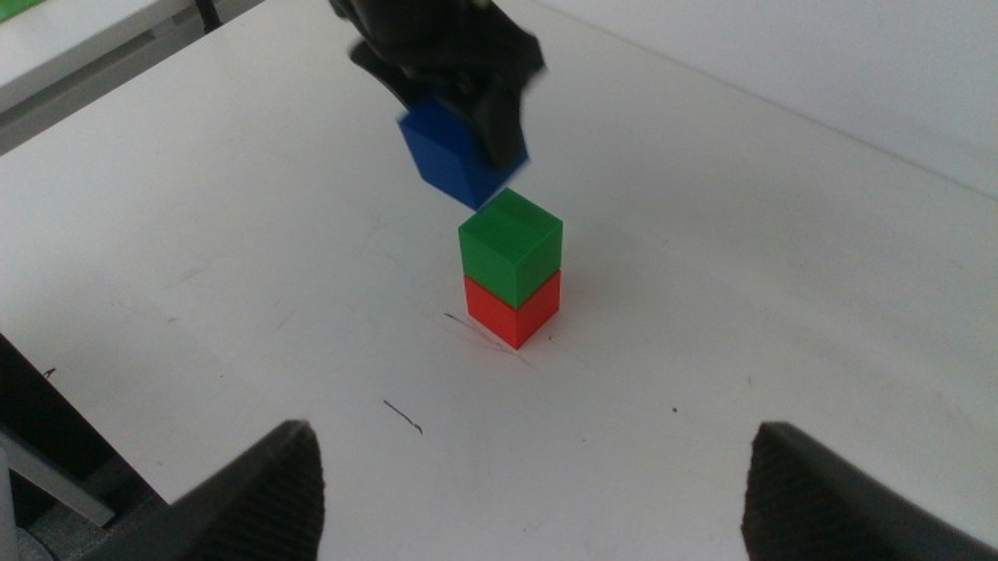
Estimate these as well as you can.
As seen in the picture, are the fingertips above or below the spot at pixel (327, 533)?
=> above
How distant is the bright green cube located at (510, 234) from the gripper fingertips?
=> 33.8 cm
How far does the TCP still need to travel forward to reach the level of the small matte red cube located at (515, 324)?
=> 35.7 cm
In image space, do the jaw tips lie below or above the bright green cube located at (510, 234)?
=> below
